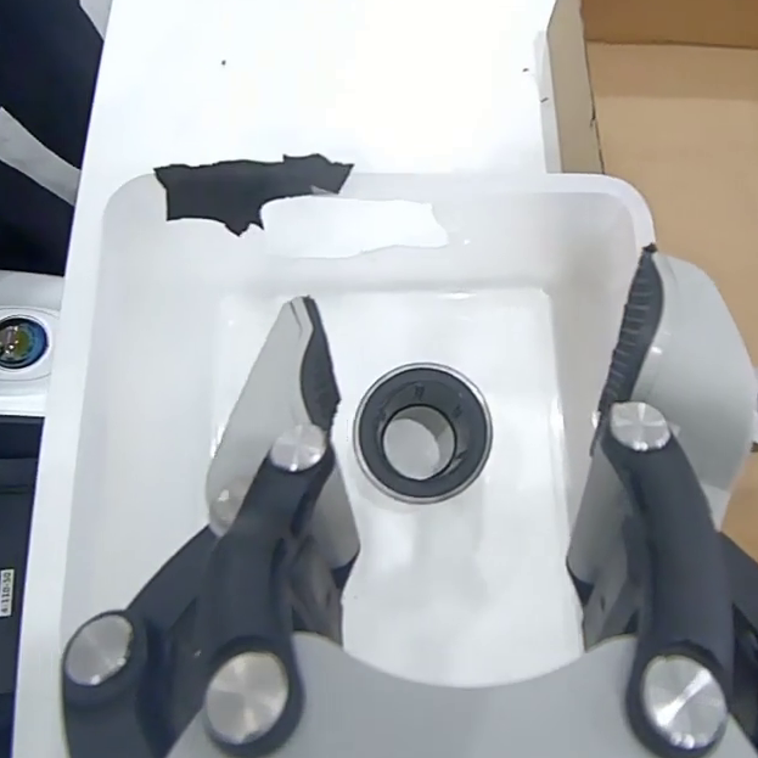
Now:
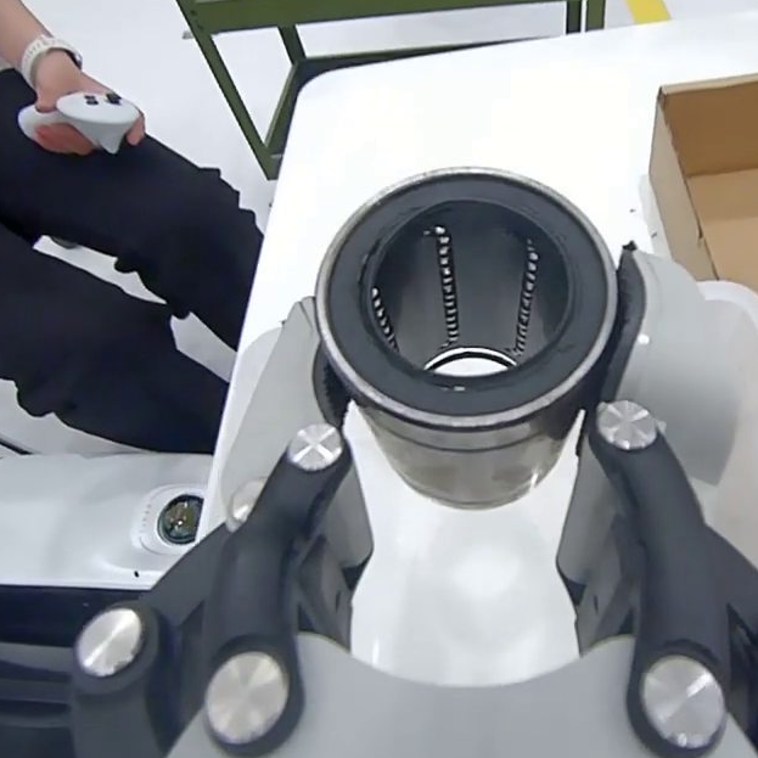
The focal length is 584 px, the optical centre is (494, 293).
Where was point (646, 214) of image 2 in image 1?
[538, 76]
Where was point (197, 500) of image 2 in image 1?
[32, 325]
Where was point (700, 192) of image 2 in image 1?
[596, 62]
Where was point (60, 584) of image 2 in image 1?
out of view
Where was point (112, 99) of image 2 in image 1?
out of view
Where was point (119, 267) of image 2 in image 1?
out of view
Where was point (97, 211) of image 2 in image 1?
out of view
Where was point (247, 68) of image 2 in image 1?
out of view
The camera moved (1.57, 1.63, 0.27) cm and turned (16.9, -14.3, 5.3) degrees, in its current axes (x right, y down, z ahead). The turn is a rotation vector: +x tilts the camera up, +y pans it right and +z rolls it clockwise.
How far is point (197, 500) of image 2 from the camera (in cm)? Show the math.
Same point in image 1: (32, 325)
Lens distortion: too large to triangulate
Estimated depth ~ 51.5 cm
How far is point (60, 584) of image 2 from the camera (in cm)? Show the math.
Same point in image 1: out of view, so can't triangulate
Estimated depth ~ 49.5 cm
